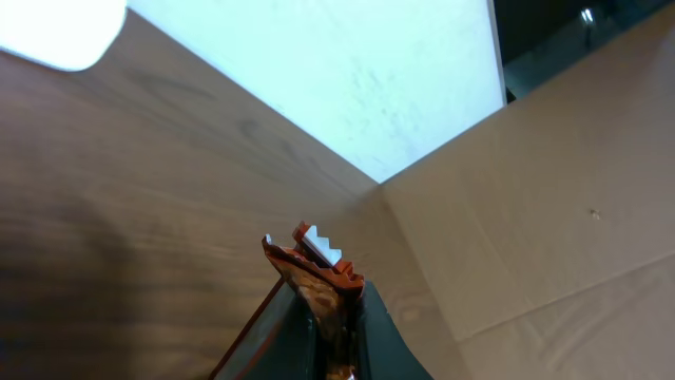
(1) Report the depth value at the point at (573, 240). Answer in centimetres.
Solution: 67.8
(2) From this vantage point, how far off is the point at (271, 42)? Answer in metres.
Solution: 0.419
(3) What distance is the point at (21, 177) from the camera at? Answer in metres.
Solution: 0.183
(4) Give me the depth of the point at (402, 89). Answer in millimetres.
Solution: 599
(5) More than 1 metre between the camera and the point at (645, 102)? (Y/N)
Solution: N
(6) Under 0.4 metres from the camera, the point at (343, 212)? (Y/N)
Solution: N
